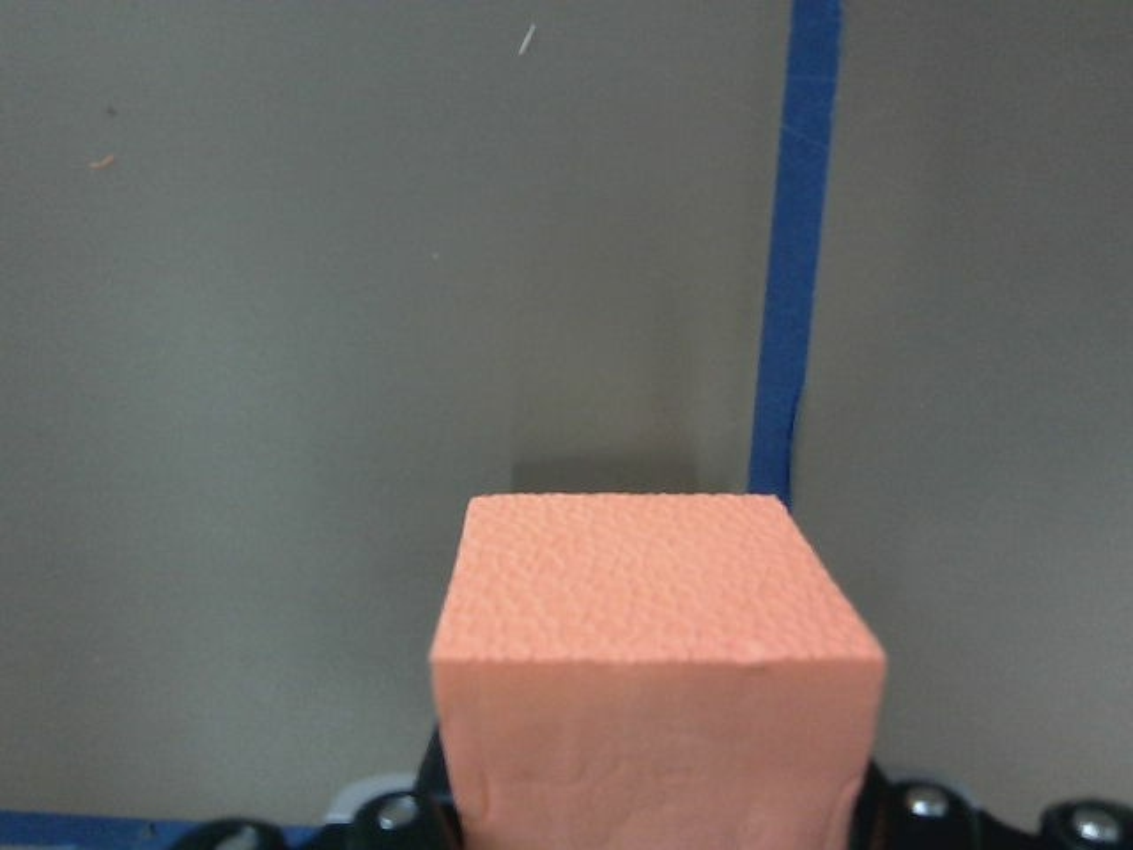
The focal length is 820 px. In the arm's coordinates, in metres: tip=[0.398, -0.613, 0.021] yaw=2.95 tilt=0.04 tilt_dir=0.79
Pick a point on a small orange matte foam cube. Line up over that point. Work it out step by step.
Small orange matte foam cube: pixel (659, 673)
Where the gripper would land: (626, 669)
Offset right in the image ≈ 0.002 m
Offset up in the image ≈ 0.034 m
Image right, in the arm's axes = (cos(yaw), sin(yaw)) = (cos(2.95), sin(2.95)) = (-0.982, 0.190)
Image up, in the arm's axes = (-sin(yaw), cos(yaw)) = (-0.190, -0.982)
Move = offset right * image right + offset up * image up = 0.002 * (-0.982, 0.190) + 0.034 * (-0.190, -0.982) = (-0.008, -0.033) m
Target = tip + move = (0.398, -0.613) + (-0.008, -0.033) = (0.390, -0.646) m
Distance to move = sqrt((-0.008)^2 + (-0.033)^2) = 0.034 m
Lined up before the move (within 0.02 m)? 0.034 >= 0.02, so no
